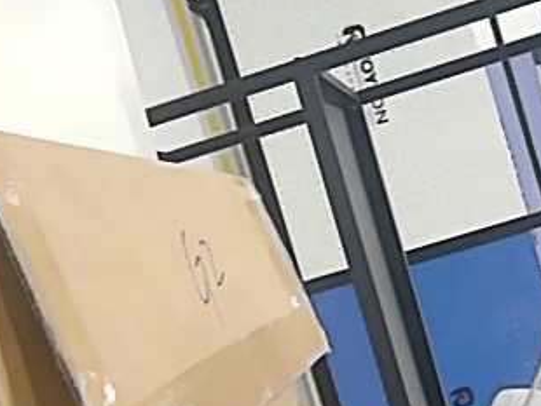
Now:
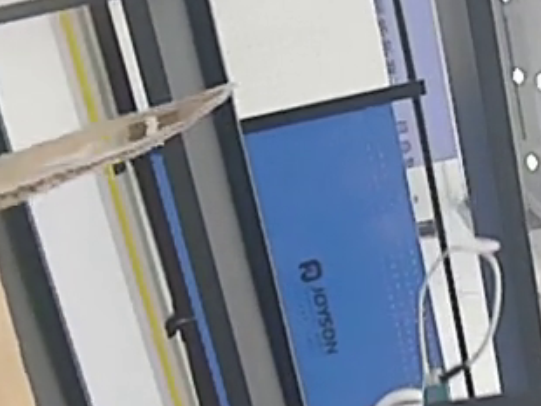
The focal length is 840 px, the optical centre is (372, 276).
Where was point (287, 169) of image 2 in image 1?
[449, 302]
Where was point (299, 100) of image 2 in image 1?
[451, 230]
